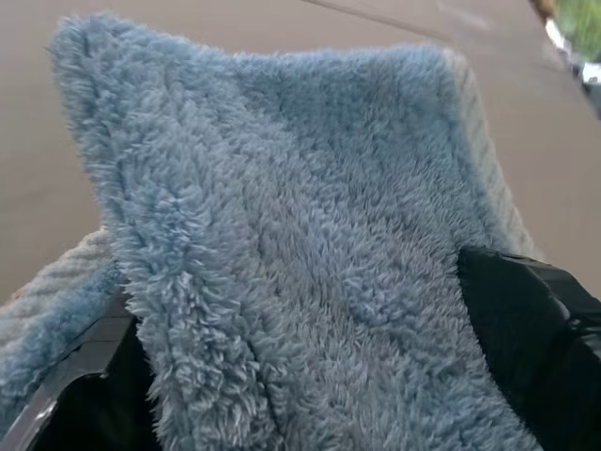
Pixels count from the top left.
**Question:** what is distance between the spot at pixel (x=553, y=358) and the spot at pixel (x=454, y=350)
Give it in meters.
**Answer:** 0.02 m

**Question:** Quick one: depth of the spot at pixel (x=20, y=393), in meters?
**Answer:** 0.06 m

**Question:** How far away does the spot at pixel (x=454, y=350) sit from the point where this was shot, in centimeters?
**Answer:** 8 cm

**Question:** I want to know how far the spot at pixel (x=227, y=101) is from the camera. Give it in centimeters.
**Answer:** 8 cm

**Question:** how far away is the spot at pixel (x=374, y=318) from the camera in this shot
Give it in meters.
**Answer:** 0.08 m

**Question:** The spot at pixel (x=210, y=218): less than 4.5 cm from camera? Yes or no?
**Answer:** no

